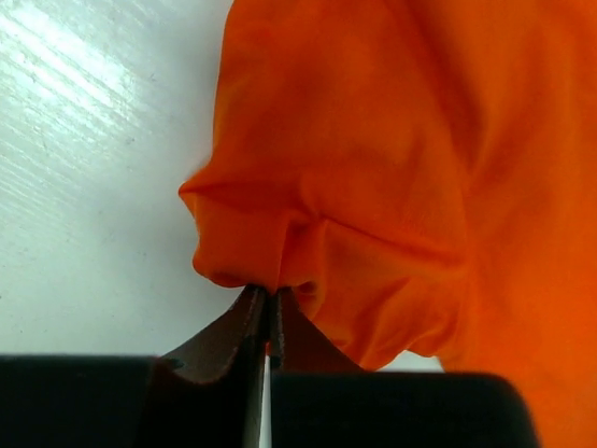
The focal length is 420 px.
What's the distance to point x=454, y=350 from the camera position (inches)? 8.9 inches.
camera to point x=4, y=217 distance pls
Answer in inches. 6.1 inches.
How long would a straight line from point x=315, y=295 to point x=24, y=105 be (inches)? 4.9 inches.
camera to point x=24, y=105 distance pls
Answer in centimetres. 13.8 centimetres.
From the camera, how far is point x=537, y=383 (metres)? 0.263 metres.
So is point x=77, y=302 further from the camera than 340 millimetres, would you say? No.
